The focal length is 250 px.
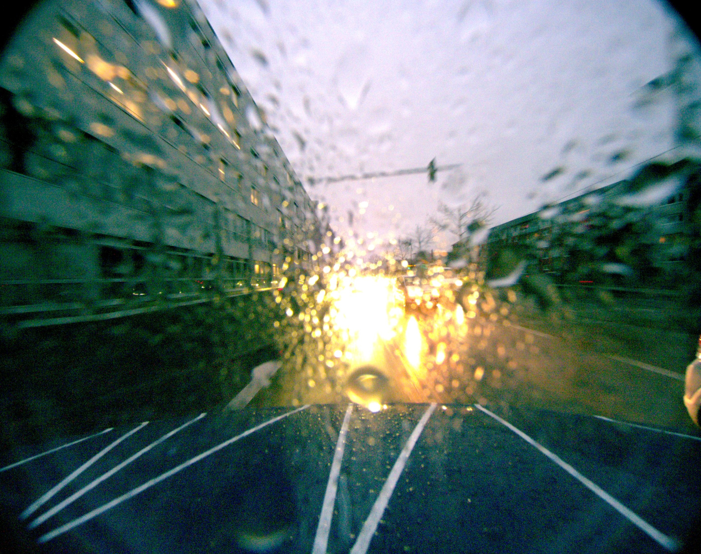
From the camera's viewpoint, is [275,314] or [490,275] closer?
[275,314]

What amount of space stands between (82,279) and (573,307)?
19.7m

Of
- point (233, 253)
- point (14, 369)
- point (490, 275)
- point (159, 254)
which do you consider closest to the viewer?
point (14, 369)

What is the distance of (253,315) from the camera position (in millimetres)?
11052

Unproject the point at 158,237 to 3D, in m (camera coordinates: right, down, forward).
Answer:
(-9.29, -2.00, 11.83)

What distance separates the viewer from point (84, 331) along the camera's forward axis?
838 cm

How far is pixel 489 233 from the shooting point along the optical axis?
79.9m

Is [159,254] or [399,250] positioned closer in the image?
[159,254]

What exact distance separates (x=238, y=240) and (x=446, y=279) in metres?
19.2

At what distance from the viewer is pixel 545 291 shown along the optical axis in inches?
766

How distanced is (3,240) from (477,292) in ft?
72.7

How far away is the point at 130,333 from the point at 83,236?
14.6 ft

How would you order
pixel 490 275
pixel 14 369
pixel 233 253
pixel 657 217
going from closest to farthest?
pixel 14 369
pixel 233 253
pixel 657 217
pixel 490 275

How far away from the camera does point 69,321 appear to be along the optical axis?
8.49 metres

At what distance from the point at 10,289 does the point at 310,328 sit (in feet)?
31.6

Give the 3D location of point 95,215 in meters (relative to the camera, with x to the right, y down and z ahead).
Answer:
(-9.50, -2.38, 9.13)

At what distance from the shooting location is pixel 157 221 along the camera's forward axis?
38.7 feet

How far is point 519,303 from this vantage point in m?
12.6

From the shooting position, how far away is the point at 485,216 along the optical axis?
1873 centimetres

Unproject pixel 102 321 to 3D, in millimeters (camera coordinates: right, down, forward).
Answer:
(-9255, 1547, 9134)

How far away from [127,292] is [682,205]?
61.0 feet

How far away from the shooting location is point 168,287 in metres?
13.0

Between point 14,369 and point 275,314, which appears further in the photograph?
point 275,314
